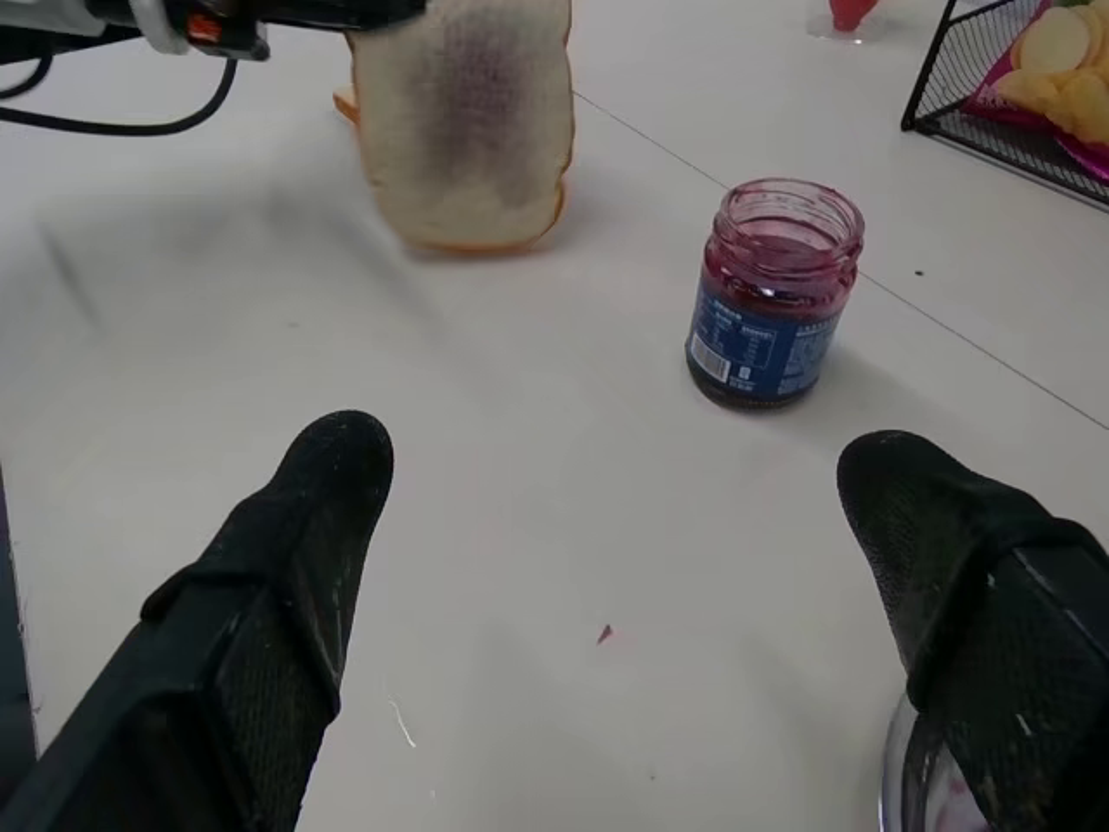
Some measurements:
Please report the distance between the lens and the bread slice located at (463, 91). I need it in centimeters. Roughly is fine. 34 centimeters
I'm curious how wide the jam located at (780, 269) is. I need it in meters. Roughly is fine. 0.06 meters
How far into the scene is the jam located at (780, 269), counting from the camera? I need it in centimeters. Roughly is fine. 25 centimeters
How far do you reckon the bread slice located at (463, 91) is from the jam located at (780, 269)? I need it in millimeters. 188 millimeters
